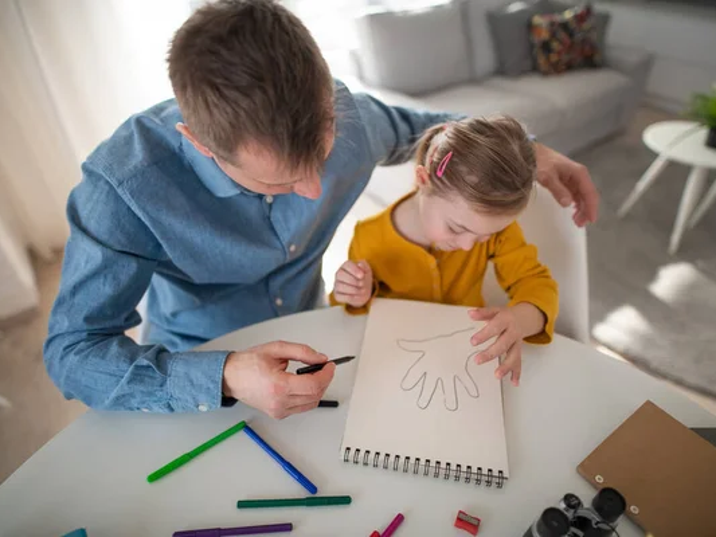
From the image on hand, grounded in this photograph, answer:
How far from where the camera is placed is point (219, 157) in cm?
62

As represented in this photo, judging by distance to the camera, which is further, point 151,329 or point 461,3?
point 461,3

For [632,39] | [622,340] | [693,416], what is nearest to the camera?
[693,416]

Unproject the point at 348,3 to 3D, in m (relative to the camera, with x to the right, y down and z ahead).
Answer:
(-0.05, -1.47, 2.76)

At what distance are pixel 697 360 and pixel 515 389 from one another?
1.39 meters

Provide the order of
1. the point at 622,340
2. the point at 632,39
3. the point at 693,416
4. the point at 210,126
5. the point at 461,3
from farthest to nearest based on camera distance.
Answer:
the point at 632,39 > the point at 461,3 > the point at 622,340 > the point at 693,416 > the point at 210,126

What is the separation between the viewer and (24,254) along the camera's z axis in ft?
6.65

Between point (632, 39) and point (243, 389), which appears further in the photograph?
point (632, 39)

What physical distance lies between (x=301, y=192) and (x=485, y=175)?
31 centimetres

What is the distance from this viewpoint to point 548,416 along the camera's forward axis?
70 centimetres

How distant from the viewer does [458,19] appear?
2.69m

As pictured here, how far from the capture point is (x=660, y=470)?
2.06 feet

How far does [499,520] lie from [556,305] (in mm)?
392

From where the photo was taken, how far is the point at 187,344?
1.03 meters

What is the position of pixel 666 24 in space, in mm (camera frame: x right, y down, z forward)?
(2027, -1601, 3310)

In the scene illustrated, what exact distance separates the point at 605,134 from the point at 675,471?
2.84m

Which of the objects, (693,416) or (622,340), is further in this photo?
(622,340)

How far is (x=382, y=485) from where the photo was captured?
623 mm

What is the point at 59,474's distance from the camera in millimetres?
634

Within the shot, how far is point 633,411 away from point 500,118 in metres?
0.50

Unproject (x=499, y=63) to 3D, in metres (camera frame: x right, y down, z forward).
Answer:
(0.81, -1.18, 2.90)

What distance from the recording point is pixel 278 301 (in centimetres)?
101

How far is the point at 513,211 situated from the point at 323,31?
2.27 metres
